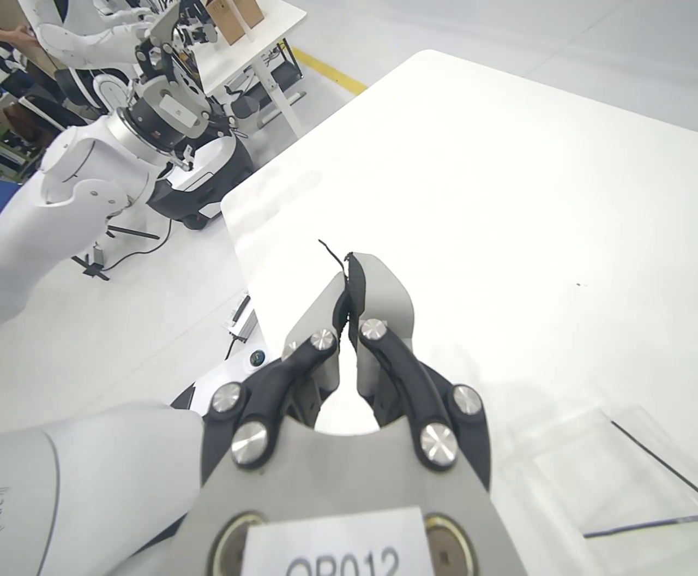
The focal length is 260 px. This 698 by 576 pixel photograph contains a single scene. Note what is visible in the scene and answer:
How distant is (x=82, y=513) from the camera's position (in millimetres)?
261

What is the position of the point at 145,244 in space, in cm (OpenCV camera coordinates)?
(-175.2, -27.3, 203.3)

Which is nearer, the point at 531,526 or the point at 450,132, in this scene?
the point at 531,526

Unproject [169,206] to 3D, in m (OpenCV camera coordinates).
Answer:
(-1.165, -0.445, 1.533)

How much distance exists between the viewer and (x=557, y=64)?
3.865 feet

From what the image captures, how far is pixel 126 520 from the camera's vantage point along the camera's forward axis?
0.943ft

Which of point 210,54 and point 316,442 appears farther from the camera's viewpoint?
point 210,54

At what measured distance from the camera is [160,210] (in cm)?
156.8

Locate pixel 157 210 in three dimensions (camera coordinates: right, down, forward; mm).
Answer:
(-1262, -425, 1561)

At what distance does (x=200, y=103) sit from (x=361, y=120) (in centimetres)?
30.5

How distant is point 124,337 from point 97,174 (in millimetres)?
1914

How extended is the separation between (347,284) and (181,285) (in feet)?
6.311

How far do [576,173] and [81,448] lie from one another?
0.704 meters

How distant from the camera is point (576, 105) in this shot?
0.348 m

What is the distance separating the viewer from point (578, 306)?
253 mm

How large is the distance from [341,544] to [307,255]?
1.250ft

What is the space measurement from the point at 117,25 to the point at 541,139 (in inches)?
69.81

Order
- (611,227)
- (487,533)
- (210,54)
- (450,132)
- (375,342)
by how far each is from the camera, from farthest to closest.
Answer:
1. (210,54)
2. (450,132)
3. (611,227)
4. (375,342)
5. (487,533)

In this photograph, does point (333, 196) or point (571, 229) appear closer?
point (571, 229)

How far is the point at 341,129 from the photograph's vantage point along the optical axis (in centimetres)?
52.3

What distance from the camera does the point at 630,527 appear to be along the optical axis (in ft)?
0.604

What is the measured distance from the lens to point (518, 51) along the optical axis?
4.266ft

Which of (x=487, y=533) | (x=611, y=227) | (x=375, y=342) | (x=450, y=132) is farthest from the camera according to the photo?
(x=450, y=132)
